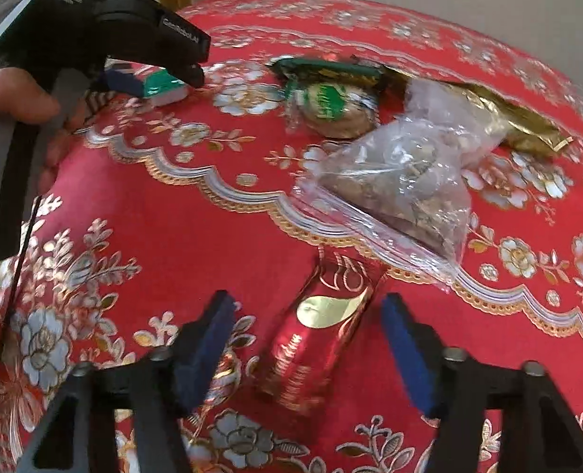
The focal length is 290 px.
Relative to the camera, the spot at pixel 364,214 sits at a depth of 5.9 inches.
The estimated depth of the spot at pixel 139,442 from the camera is 1.7 inches.
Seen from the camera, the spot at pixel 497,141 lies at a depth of 5.7 inches.
